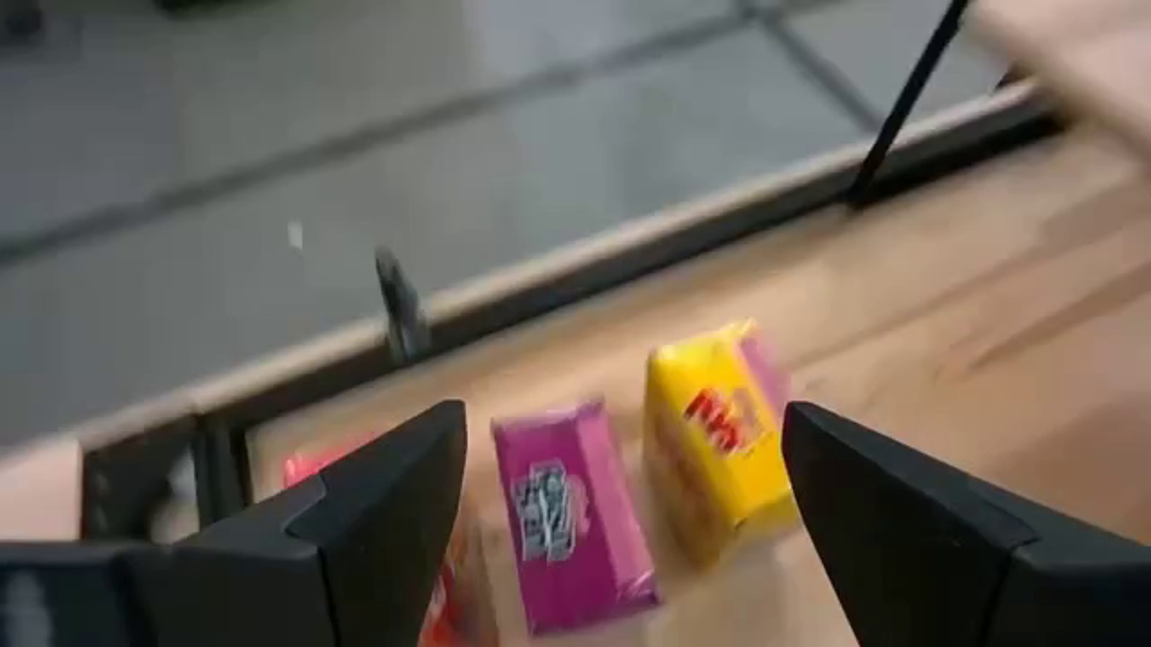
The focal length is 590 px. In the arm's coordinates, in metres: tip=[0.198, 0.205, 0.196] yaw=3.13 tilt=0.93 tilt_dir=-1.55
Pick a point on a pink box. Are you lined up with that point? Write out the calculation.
Pink box: at (574, 513)
Where the gripper would land, going straight down: (626, 539)
Error right in the picture ≈ -0.016 m
Error up in the picture ≈ 0.008 m
Picture right, in the arm's axes = (cos(yaw), sin(yaw)) = (cos(3.13), sin(3.13)) = (-1.000, 0.012)
Picture up, in the arm's axes = (-sin(yaw), cos(yaw)) = (-0.012, -1.000)
Move = error right * picture right + error up * picture up = -0.016 * (-1.000, 0.012) + 0.008 * (-0.012, -1.000) = (0.016, -0.008) m
Goal = tip + move = (0.198, 0.205) + (0.016, -0.008) = (0.214, 0.197) m
Length of the move = sqrt(0.016^2 + (-0.008)^2) = 0.018 m
Lined up (within 0.02 m)? 0.018 < 0.02, so yes
